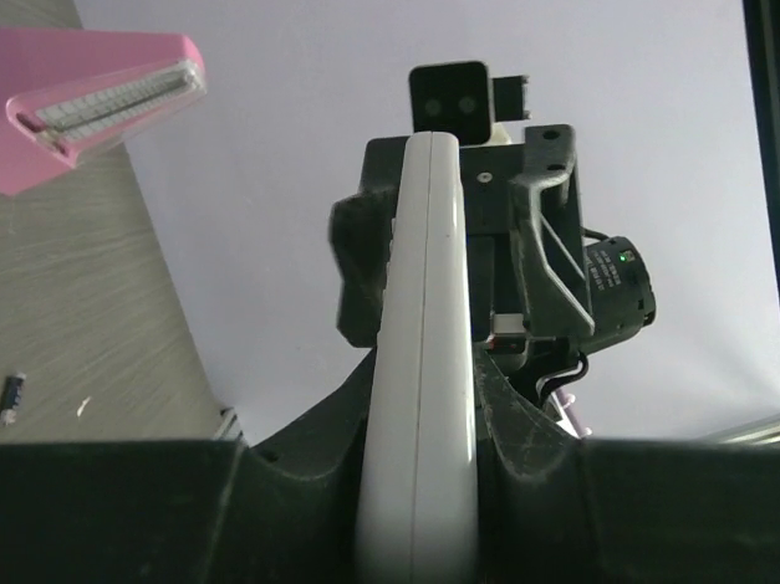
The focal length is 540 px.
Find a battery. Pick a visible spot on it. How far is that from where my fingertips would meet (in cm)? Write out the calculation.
Where the fingertips would meet: at (422, 353), depth ≈ 14.9 cm
Battery: at (14, 382), depth ≈ 42.0 cm
Forward = object depth - fingertip depth = 42.0 - 14.9 = 27.1 cm
Right of the fingertips ≈ -32.9 cm
Down from the fingertips ≈ 5.7 cm
Straight-line distance = √(forward² + right² + down²) = √(27.1² + (-32.9)² + 5.7²) = 43.0 cm
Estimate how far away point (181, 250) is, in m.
0.78
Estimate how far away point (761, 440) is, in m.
0.94
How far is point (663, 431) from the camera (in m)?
0.94
